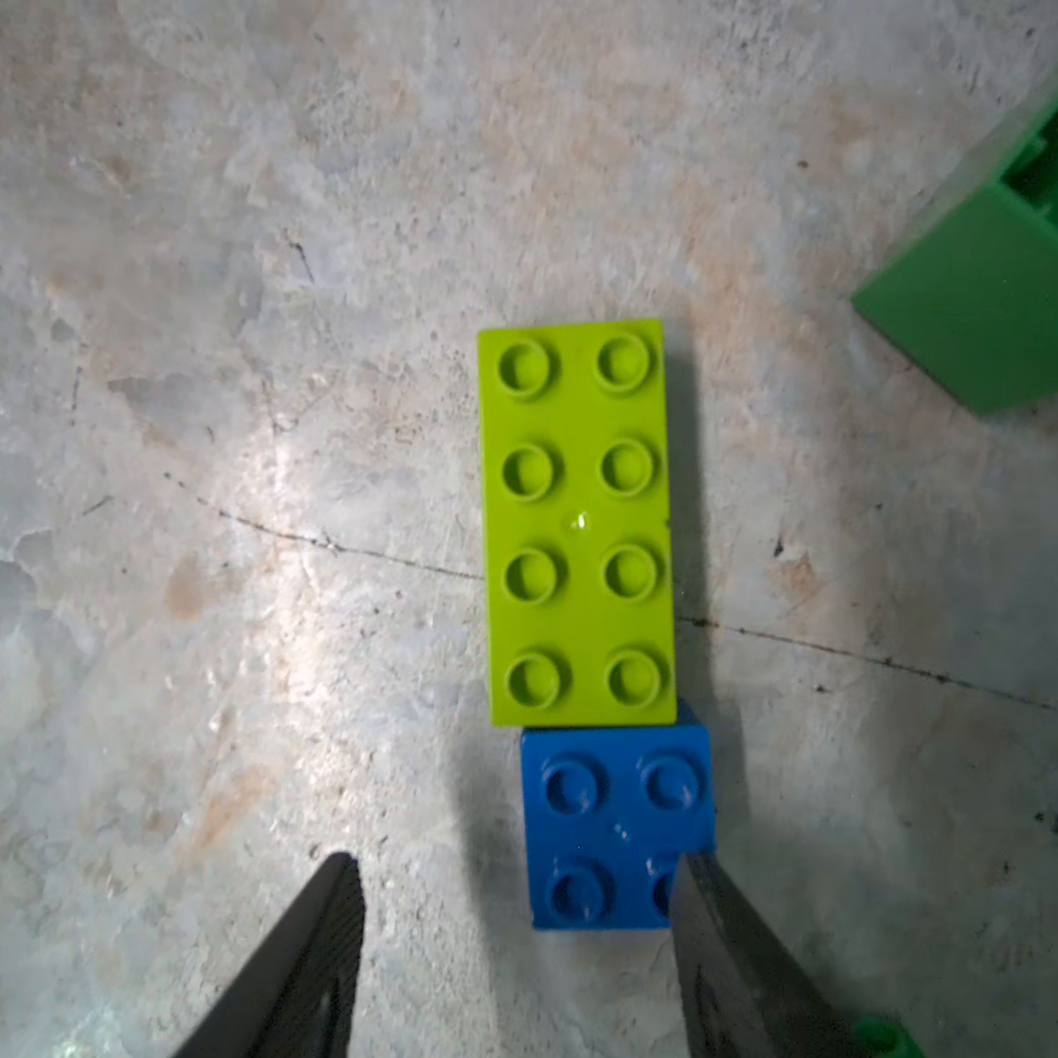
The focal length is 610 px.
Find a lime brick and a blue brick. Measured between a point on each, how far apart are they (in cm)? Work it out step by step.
Lime brick: at (575, 425), depth ≈ 10.5 cm
Blue brick: at (617, 788), depth ≈ 10.5 cm
Gap in the image plane ≈ 5.9 cm
Depth gap = 10.5 - 10.5 = 0.0 cm
Straight-line distance = √(gap in the image plane² + depth gap²) = √(5.9² + 0.0²) = 5.9 cm
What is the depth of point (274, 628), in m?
0.127
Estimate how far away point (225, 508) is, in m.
0.128
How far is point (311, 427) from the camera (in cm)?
12.7
